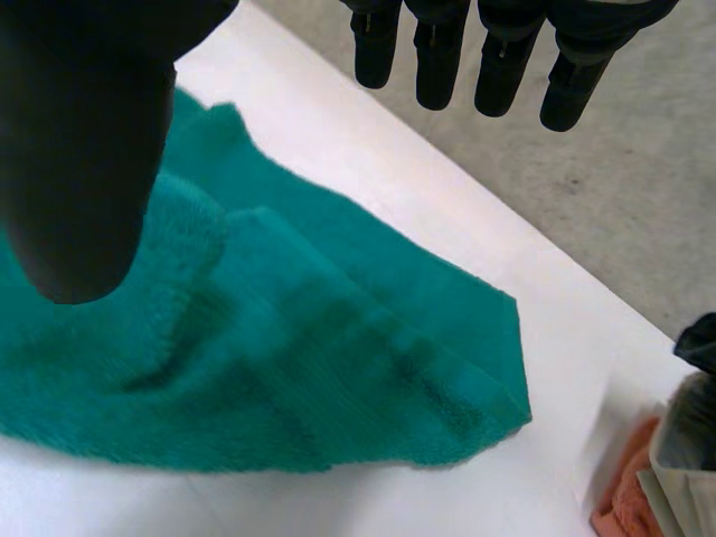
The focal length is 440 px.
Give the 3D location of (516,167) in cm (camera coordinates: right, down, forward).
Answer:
(22.1, -13.3, 59.9)

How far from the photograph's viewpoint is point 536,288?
0.456 meters

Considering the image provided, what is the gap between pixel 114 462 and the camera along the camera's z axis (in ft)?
0.554

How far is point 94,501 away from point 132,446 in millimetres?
21

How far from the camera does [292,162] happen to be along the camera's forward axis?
41.2 cm

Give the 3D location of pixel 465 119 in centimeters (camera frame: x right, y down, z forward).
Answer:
(15.9, -20.8, 62.6)

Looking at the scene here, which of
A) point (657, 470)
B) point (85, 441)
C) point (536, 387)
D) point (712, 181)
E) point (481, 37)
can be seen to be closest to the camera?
point (85, 441)

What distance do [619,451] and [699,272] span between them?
30.7 centimetres

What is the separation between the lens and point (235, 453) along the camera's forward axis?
0.185 m

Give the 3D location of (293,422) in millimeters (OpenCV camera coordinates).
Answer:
(-28, 72, 201)

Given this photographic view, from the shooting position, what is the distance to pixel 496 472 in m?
0.248

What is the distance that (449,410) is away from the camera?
239mm

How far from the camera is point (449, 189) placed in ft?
1.805

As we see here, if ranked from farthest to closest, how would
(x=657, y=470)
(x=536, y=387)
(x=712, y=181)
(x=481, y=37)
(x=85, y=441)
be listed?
(x=481, y=37) → (x=712, y=181) → (x=536, y=387) → (x=657, y=470) → (x=85, y=441)

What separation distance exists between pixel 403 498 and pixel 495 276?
263mm

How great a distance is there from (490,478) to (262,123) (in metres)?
0.372

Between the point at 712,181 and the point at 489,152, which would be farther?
the point at 489,152

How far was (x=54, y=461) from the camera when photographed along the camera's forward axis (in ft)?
0.529

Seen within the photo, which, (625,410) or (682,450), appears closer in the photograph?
(682,450)

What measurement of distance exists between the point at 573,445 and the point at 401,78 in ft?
1.831

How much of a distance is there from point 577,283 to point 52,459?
1.720 ft

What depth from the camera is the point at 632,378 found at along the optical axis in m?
0.405

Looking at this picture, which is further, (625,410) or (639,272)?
(639,272)
